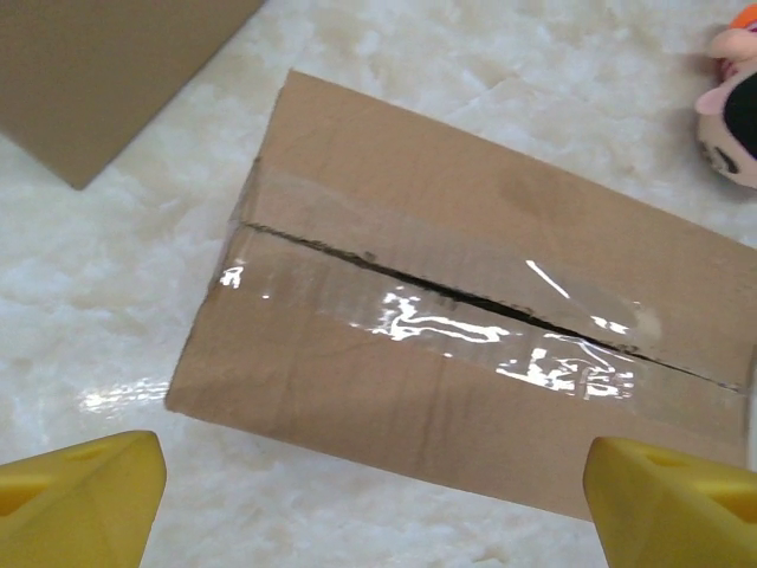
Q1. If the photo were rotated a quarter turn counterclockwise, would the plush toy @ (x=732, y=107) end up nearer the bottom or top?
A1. Top

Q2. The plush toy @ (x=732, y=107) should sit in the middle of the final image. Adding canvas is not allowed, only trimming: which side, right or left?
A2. Left

